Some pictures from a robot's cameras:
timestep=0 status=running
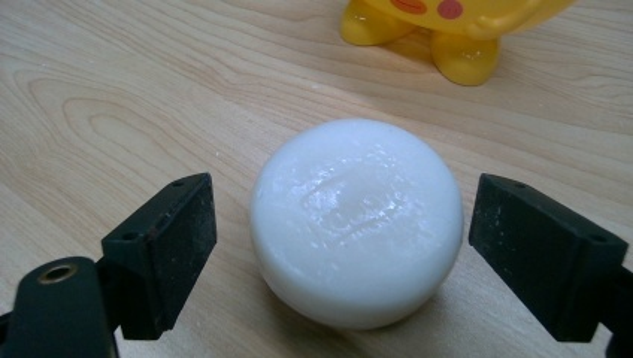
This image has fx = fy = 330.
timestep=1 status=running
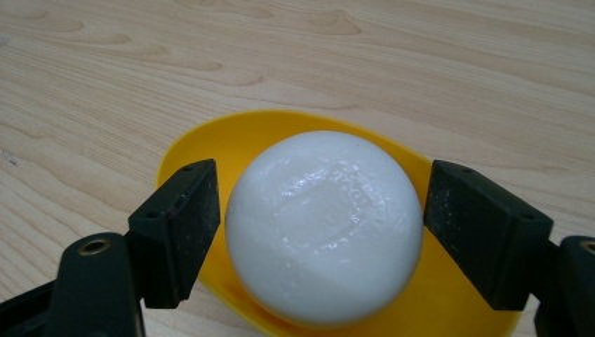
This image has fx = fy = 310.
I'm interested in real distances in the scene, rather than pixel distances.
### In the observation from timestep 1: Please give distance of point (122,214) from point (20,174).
0.081 meters

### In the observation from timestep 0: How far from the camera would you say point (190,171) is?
0.144 meters

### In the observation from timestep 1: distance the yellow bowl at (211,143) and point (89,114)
0.140 meters

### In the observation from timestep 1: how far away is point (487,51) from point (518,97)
0.039 meters

